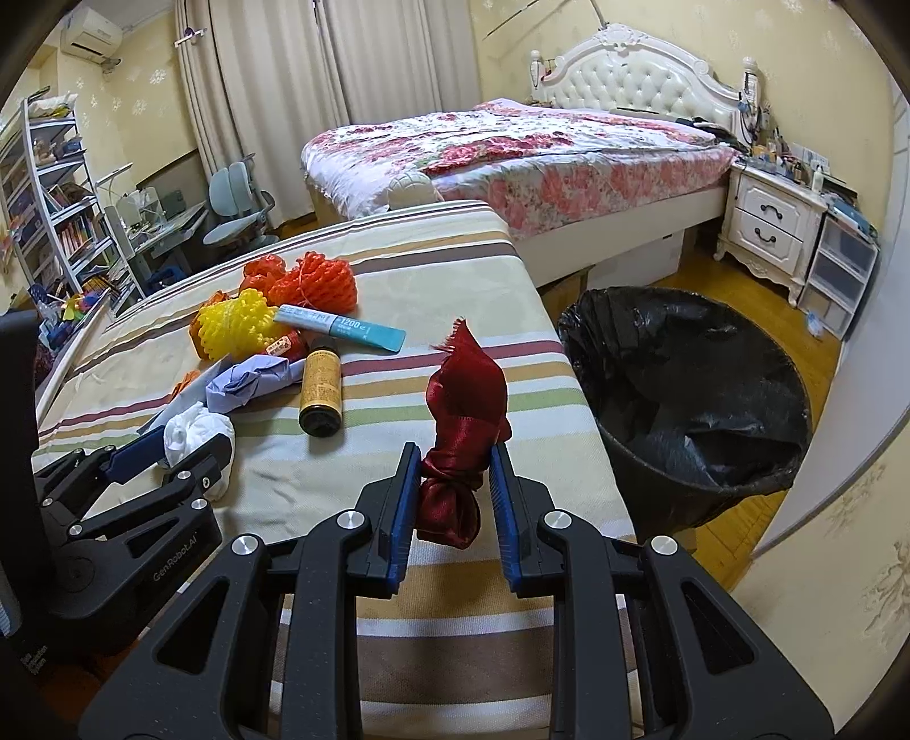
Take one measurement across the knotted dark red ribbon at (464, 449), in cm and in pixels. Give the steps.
Real size: about 7.4 cm
Edge pixels: (457, 548), (474, 337)
Size in the image = sqrt((474 - 457)^2 + (548 - 337)^2) = 212 px
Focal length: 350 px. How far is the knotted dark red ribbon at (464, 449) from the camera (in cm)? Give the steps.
Depth = focal length * real size / size in the image = 350 * 7.4 / 212 = 12.2 cm
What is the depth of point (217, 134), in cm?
174.4
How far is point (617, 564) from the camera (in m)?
0.065
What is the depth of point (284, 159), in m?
2.156
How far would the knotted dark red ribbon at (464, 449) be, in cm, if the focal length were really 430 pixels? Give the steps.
Depth = focal length * real size / size in the image = 430 * 7.4 / 212 = 15.0 cm
